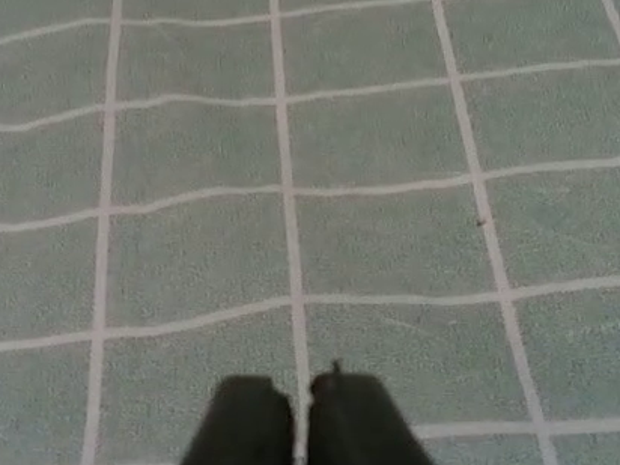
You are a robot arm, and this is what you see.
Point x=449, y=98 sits 14.2 inches from the camera.
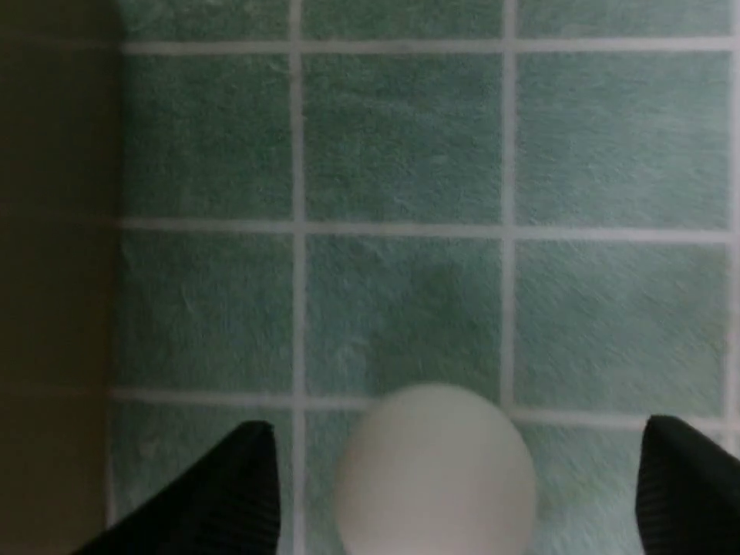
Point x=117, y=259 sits 6.9 inches from the camera.
